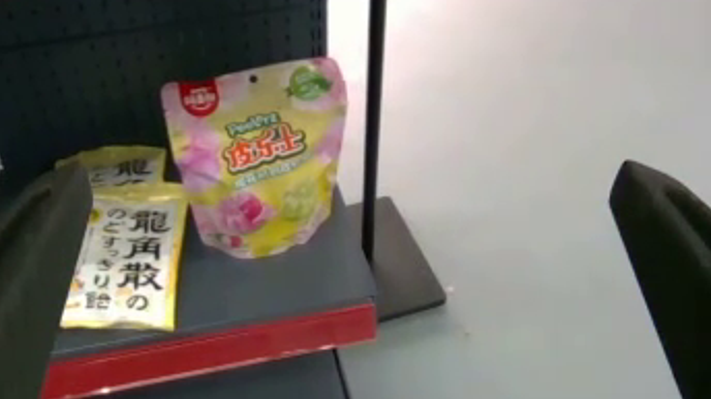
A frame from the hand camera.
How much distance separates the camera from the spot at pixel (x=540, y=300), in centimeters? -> approx. 136.2 cm
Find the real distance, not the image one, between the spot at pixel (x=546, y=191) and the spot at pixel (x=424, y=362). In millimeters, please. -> approx. 603 mm
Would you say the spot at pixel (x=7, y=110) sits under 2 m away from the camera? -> yes
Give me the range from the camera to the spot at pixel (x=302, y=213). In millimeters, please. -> approx. 709 mm
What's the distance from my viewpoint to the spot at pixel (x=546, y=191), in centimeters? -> approx. 163.6 cm
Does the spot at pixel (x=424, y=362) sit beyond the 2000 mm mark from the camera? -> no
